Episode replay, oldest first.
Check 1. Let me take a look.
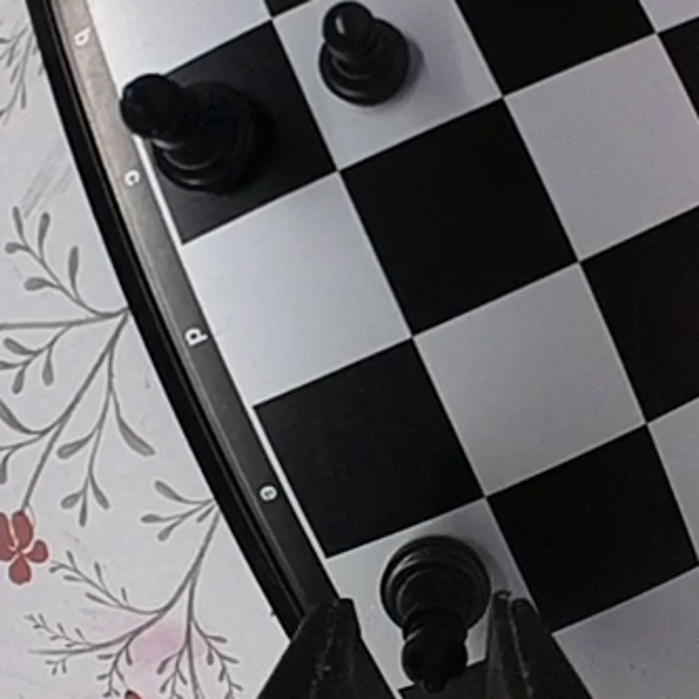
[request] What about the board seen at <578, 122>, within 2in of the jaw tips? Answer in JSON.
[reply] {"estimate": false}
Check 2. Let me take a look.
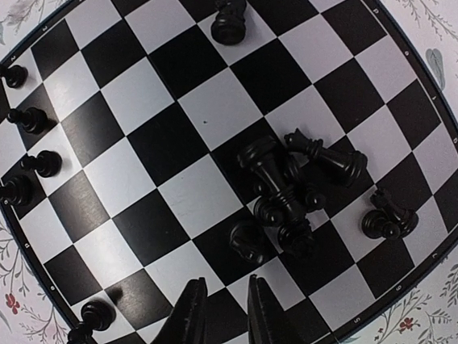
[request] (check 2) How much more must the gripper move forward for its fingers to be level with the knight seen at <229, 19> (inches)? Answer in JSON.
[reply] {"estimate_in": 3}
